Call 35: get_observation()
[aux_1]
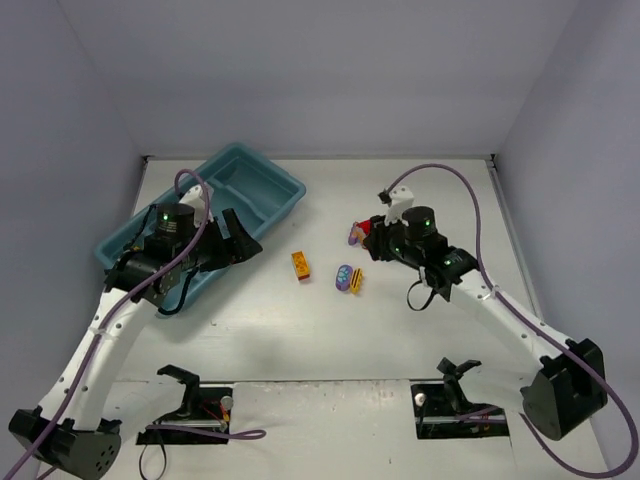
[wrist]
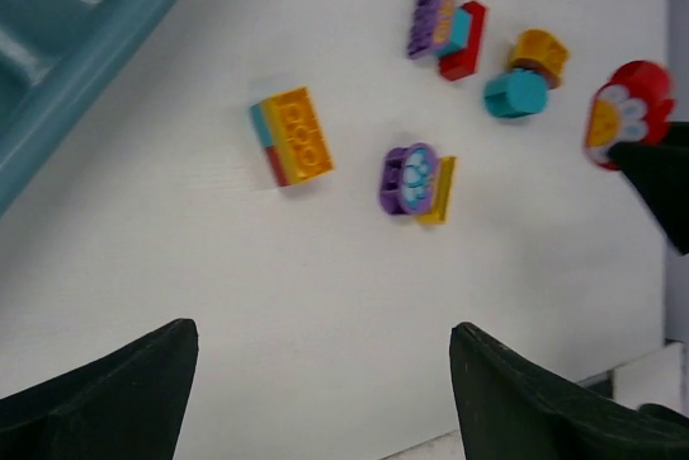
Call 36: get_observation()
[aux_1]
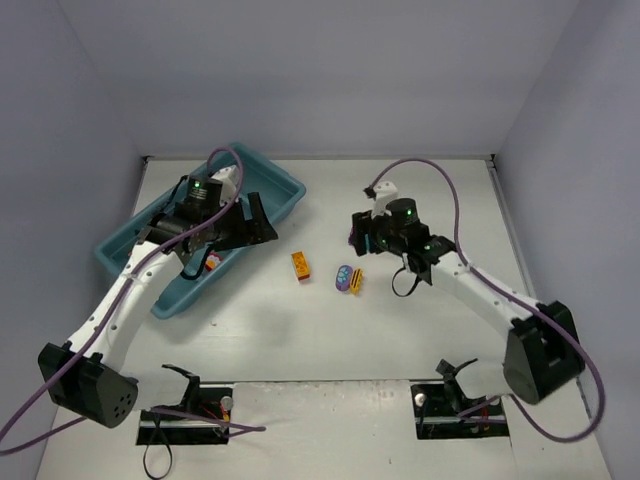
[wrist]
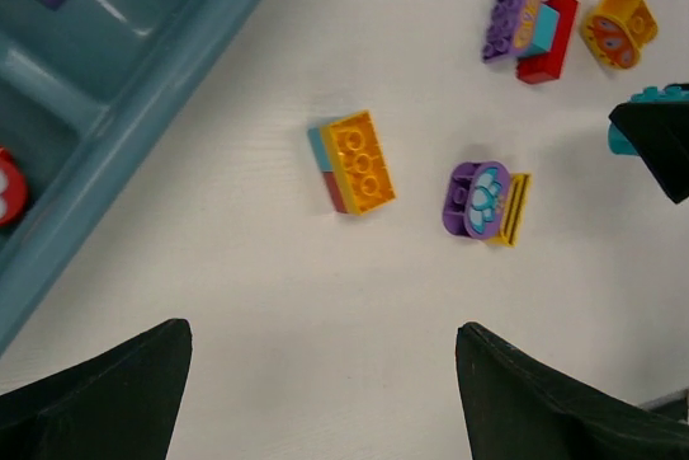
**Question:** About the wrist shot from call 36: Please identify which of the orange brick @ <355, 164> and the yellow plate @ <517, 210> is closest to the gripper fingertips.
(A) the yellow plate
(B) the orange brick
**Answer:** B

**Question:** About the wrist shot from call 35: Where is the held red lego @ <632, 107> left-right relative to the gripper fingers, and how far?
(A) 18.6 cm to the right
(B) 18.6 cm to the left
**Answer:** A

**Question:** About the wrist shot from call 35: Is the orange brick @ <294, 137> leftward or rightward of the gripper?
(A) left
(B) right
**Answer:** A

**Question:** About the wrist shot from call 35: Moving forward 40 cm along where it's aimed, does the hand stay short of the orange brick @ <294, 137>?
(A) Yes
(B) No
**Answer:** B

